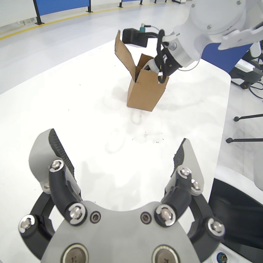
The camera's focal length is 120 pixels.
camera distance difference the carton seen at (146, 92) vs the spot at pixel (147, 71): 1.7 inches
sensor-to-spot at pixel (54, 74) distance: 14.8 inches
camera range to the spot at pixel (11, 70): 48.4 inches
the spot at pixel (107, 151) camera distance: 10.7 inches
